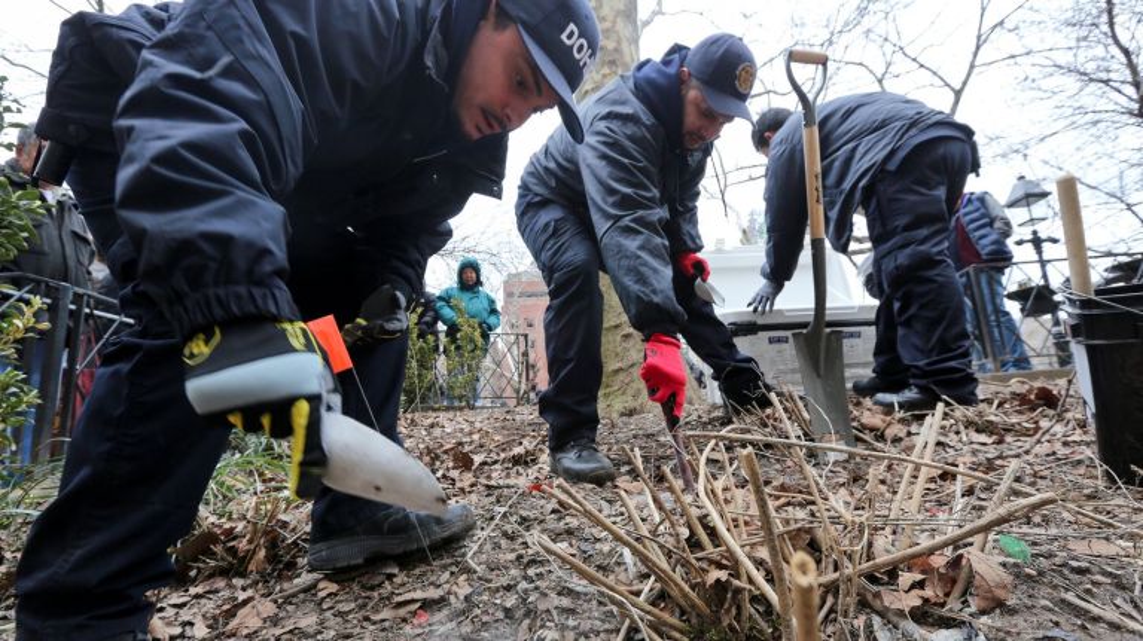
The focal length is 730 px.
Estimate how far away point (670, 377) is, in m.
1.689
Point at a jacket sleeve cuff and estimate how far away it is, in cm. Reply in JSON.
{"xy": [228, 307], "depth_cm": 81.0}
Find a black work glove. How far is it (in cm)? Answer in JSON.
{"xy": [265, 388], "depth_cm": 78.6}
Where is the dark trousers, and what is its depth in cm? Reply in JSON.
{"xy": [921, 272], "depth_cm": 222.4}
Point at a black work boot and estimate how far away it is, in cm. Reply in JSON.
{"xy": [387, 537], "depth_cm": 136.1}
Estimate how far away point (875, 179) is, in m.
2.310
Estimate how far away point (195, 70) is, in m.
0.897
